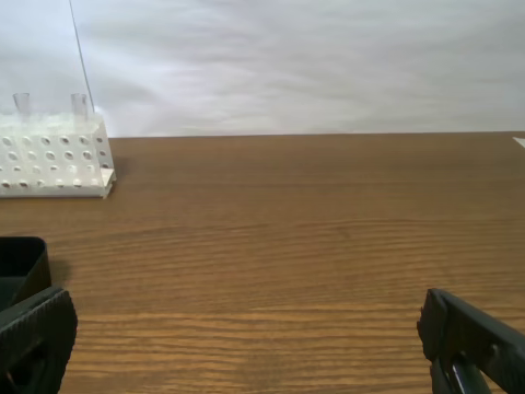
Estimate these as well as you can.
left or right for the white perforated plastic test-tube rack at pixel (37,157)
Answer in a sentence.
Answer:
The lateral correction needed for the white perforated plastic test-tube rack is to the left.
If the end effector travels 10 cm straight along where it's pointed, does it stop short of the white perforated plastic test-tube rack?
Answer:
yes
